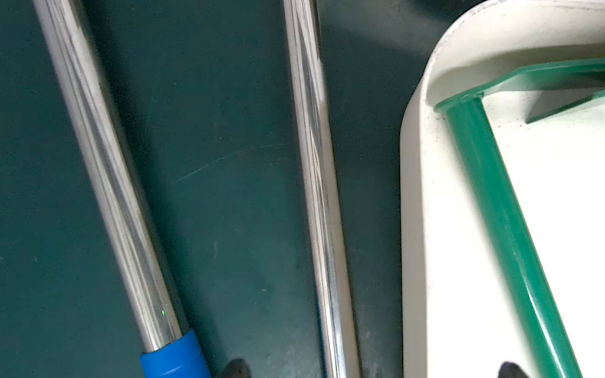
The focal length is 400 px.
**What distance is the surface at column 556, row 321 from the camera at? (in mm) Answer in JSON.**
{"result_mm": 192}

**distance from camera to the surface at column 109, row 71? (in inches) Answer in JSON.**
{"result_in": 9.5}

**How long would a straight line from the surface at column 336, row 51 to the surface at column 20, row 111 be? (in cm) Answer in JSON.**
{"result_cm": 17.3}

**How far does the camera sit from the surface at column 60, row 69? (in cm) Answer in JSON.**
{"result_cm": 21.7}

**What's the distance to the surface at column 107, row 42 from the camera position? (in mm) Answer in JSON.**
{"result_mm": 242}

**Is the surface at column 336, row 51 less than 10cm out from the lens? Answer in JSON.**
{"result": false}

